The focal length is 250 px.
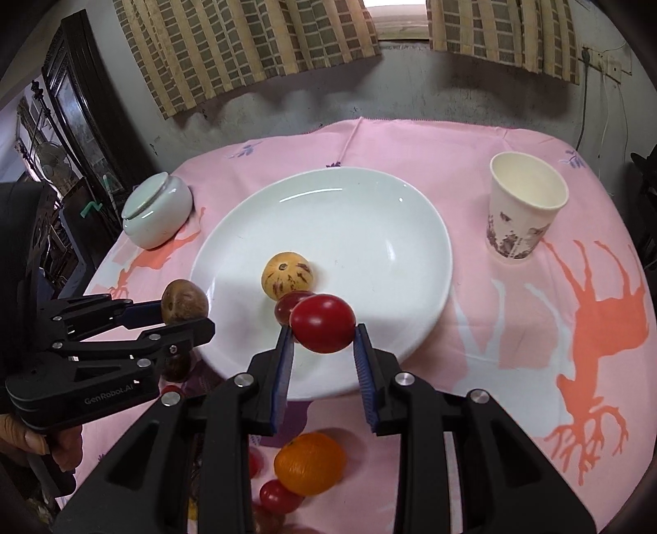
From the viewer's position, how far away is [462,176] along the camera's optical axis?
0.26 metres

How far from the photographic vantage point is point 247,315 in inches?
9.07

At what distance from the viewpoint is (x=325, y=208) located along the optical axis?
11.23 inches

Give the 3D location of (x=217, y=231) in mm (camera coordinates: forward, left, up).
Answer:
(280, 130, 45)

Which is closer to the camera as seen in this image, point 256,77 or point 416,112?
point 256,77

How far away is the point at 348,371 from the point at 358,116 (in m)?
0.86

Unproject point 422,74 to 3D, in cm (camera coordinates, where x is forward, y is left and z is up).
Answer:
(57.5, -30.4, 60.9)

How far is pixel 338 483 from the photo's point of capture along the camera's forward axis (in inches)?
5.21

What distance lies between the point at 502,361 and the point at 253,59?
34.82 inches

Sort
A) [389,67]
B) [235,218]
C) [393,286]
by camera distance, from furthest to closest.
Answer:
[389,67], [235,218], [393,286]

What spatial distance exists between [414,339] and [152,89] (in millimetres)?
1233

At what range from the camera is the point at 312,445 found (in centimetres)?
12.7

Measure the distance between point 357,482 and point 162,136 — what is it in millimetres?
1492

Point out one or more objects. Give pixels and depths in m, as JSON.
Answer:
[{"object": "paper cup", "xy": [526, 206], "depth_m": 0.130}, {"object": "red fruit", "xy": [322, 323], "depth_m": 0.112}]

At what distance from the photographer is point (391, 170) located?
11.53 inches

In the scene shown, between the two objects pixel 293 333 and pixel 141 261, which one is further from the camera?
pixel 141 261

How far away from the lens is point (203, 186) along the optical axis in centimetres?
40.1

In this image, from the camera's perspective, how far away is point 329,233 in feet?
0.87
